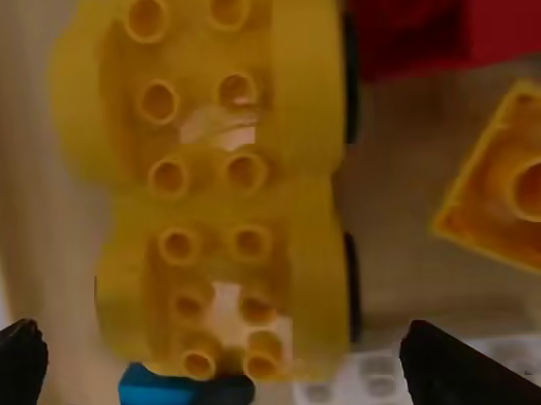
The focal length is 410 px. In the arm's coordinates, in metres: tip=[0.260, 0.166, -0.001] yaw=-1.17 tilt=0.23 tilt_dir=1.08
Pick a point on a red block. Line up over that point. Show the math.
Red block: at (417, 6)
Where the gripper would land: (223, 333)
Gap right in the image ≈ 0.036 m
Gap up in the image ≈ 0.073 m
Image right, in the arm's axes = (cos(yaw), sin(yaw)) = (cos(-1.17), sin(-1.17)) = (0.390, -0.921)
Image up, in the arm's axes = (-sin(yaw), cos(yaw)) = (0.921, 0.390)
Move = gap right * image right + gap up * image up = 0.036 * (0.390, -0.921) + 0.073 * (0.921, 0.390) = (0.081, -0.005) m
Target = tip + move = (0.260, 0.166) + (0.081, -0.005) = (0.341, 0.161) m
Distance to move = sqrt(0.081^2 + (-0.005)^2) = 0.081 m
Lined up to begin with (within 0.02 m)? 0.081 >= 0.02, so no
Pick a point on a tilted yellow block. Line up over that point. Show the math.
Tilted yellow block: at (500, 183)
Where the gripper would land: (223, 333)
Gap right in the image ≈ 0.056 m
Gap up in the image ≈ 0.040 m
Image right, in the arm's axes = (cos(yaw), sin(yaw)) = (cos(-1.17), sin(-1.17)) = (0.390, -0.921)
Image up, in the arm's axes = (-sin(yaw), cos(yaw)) = (0.921, 0.390)
Move = gap right * image right + gap up * image up = 0.056 * (0.390, -0.921) + 0.040 * (0.921, 0.390) = (0.059, -0.036) m
Target = tip + move = (0.260, 0.166) + (0.059, -0.036) = (0.319, 0.130) m
Distance to move = sqrt(0.059^2 + (-0.036)^2) = 0.069 m
Lined up to begin with (within 0.02 m)? 0.069 >= 0.02, so no
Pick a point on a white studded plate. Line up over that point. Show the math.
White studded plate: at (343, 390)
Where the gripper would land: (223, 333)
Gap right in the image ≈ 0.033 m
Gap up in the image ≈ -0.026 m
Image right, in the arm's axes = (cos(yaw), sin(yaw)) = (cos(-1.17), sin(-1.17)) = (0.390, -0.921)
Image up, in the arm's axes = (-sin(yaw), cos(yaw)) = (0.921, 0.390)
Move = gap right * image right + gap up * image up = 0.033 * (0.390, -0.921) + (-0.026) * (0.921, 0.390) = (-0.011, -0.041) m
Target = tip + move = (0.260, 0.166) + (-0.011, -0.041) = (0.249, 0.125) m
Distance to move = sqrt((-0.011)^2 + (-0.041)^2) = 0.042 m
Lined up to begin with (within 0.02 m)? 0.042 >= 0.02, so no
